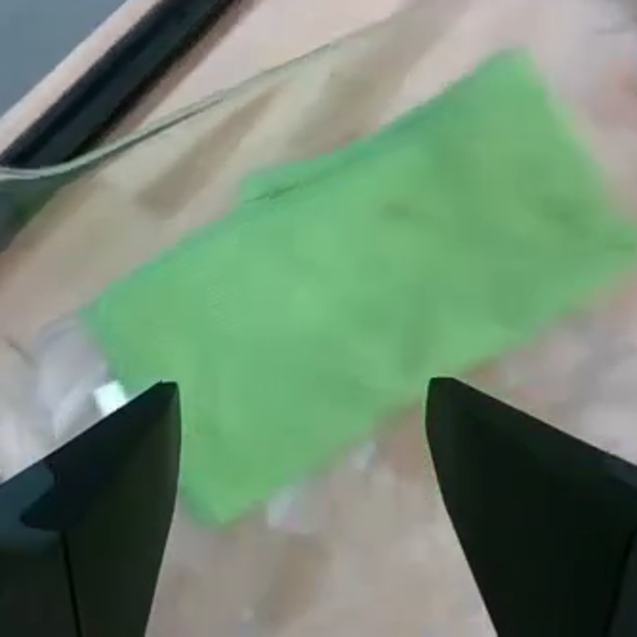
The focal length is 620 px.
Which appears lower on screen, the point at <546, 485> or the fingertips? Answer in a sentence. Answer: The point at <546, 485> is lower in the 2D image.
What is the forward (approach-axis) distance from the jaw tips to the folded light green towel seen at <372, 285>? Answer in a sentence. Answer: The forward distance from the fingertips along the gripper's axis to the folded light green towel seen at <372, 285> is 0.155 m.
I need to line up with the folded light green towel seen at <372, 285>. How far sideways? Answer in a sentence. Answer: The horizontal offset in the image from the tool tip to the folded light green towel seen at <372, 285> is 0.044 m to the right.
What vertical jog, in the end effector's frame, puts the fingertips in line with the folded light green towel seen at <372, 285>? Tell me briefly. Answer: Move 0.029 m down.
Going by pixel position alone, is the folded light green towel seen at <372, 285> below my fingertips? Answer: No.
